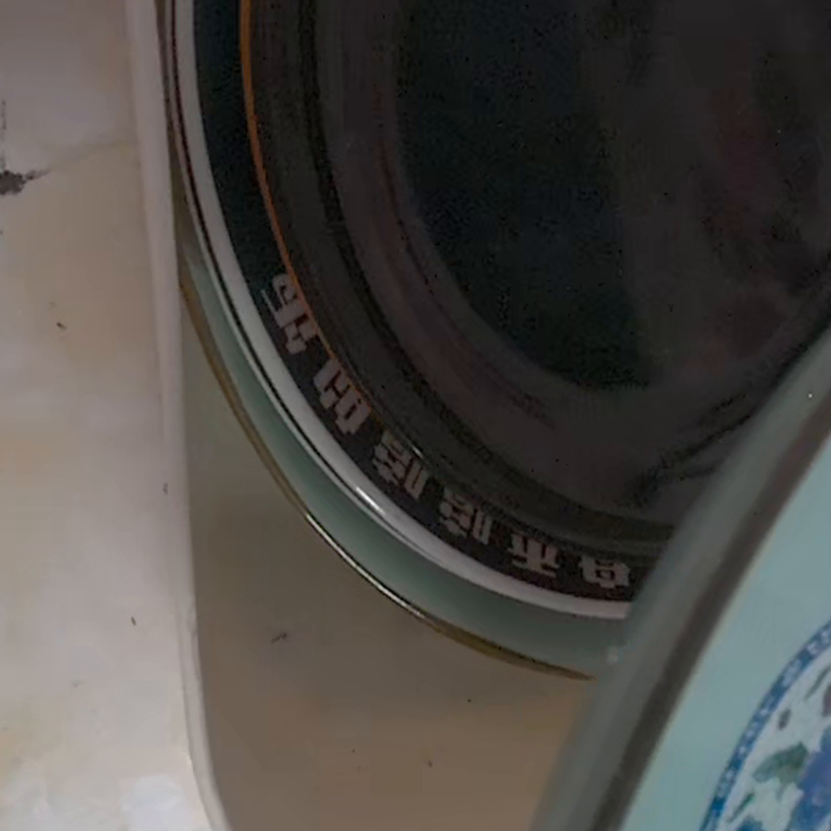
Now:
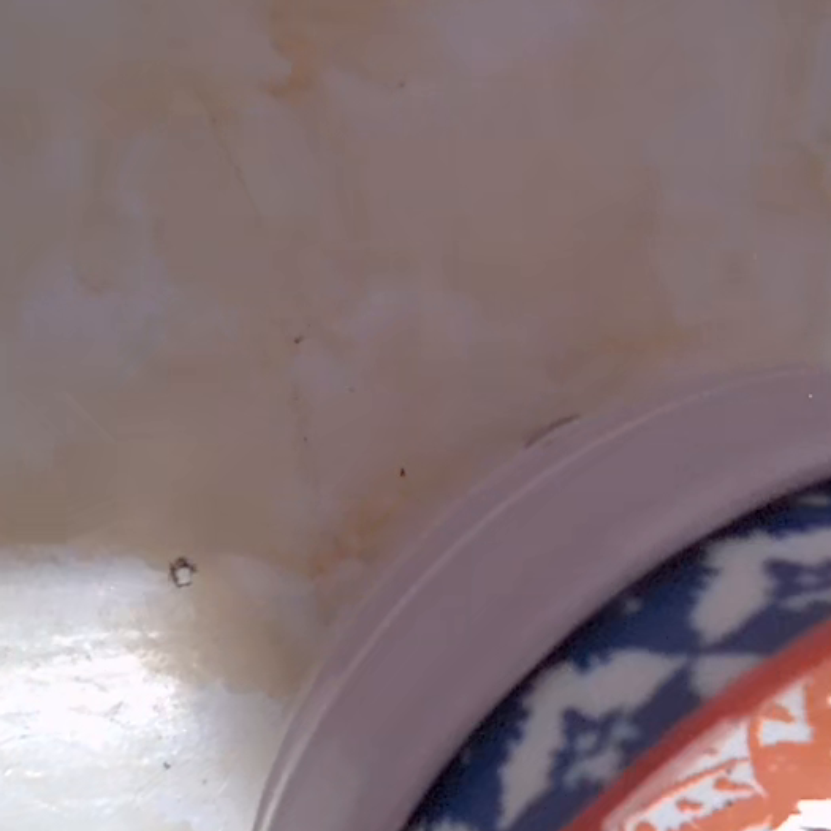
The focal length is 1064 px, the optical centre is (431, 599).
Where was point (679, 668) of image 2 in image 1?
moved
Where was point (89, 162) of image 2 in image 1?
out of view
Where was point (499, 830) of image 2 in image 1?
moved
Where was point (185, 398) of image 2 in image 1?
out of view
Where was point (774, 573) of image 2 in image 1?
moved
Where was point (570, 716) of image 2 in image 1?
moved
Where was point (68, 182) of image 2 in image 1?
out of view
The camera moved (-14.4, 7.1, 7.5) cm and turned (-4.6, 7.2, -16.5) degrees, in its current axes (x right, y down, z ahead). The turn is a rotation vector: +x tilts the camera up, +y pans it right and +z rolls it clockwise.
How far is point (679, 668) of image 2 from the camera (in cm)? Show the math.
Match in image 1: it moved, so can't triangulate
Depth ≈ 7.7 cm
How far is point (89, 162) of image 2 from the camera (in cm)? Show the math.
Match in image 1: out of view, so can't triangulate
Depth ≈ 11.7 cm
